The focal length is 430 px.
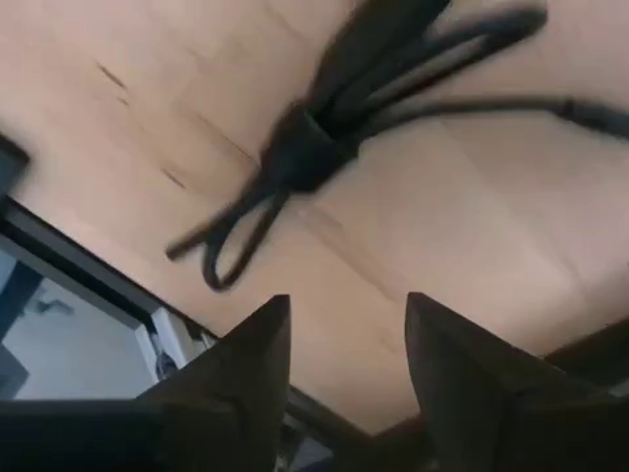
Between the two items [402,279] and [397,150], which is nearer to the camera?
[397,150]

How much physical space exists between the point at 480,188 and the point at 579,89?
31mm

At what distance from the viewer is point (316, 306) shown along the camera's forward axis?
13.8cm

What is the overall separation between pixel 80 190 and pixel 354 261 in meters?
0.079

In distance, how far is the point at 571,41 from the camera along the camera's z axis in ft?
0.296

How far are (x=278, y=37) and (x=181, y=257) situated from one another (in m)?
0.069

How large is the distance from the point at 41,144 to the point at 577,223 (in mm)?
143

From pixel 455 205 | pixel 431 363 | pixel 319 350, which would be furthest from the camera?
pixel 319 350

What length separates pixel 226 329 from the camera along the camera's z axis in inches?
5.73

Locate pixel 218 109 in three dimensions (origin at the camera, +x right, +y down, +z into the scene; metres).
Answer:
(-0.023, -0.030, 0.101)

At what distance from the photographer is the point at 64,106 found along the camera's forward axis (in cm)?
10.1

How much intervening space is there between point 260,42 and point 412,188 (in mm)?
51

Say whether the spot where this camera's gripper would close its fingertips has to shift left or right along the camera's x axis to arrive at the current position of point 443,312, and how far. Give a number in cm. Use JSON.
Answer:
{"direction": "right", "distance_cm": 1.9}

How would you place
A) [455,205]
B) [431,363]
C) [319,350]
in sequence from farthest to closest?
[319,350] → [455,205] → [431,363]

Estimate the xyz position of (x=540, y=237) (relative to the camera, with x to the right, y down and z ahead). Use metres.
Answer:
(0.064, 0.001, 0.120)

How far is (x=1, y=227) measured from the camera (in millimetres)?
118

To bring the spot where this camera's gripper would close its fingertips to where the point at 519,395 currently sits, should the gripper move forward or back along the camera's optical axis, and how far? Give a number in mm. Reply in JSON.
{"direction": "back", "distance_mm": 49}

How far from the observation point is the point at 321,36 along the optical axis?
9.1cm

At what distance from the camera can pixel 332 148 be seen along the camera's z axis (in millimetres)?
97

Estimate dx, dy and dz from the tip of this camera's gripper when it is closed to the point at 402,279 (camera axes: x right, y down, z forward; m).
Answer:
(0.018, -0.006, 0.021)

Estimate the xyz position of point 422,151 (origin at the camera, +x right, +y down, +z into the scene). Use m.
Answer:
(0.027, -0.021, 0.106)

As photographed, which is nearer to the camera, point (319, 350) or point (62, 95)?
point (62, 95)

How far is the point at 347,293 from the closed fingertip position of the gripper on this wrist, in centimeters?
2.5

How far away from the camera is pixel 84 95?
99 mm

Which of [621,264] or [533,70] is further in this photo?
[621,264]

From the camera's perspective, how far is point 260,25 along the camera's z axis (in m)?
0.090

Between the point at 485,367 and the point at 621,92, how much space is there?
0.074 m
